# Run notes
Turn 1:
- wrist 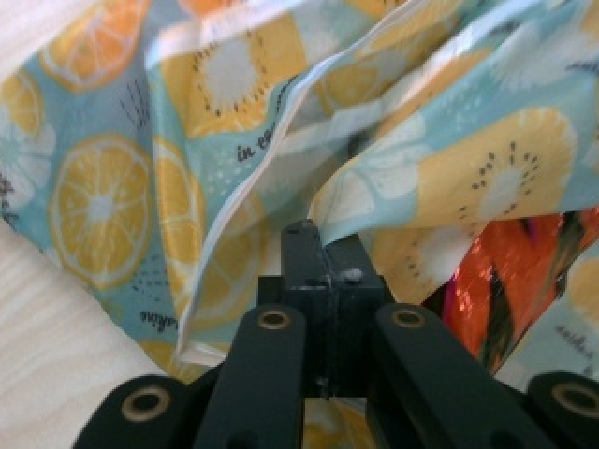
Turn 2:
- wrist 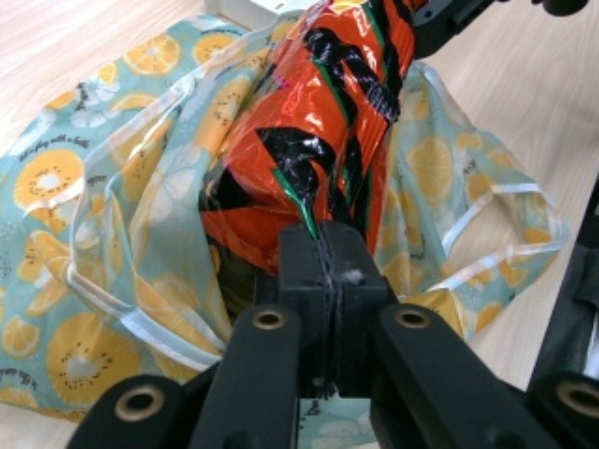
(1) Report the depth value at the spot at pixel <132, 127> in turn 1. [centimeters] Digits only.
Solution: 15.7
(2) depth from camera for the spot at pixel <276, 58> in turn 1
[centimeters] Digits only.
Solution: 16.3
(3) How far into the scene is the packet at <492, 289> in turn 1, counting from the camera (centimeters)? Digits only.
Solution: 12.6
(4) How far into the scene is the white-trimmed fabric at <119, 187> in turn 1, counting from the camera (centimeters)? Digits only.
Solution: 15.8
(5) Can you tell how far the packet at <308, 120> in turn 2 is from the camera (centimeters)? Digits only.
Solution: 11.8
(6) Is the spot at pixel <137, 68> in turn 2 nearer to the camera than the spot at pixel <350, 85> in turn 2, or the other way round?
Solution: spot at pixel <350, 85> in turn 2
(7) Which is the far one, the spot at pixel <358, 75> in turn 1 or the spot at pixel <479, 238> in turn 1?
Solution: spot at pixel <358, 75> in turn 1
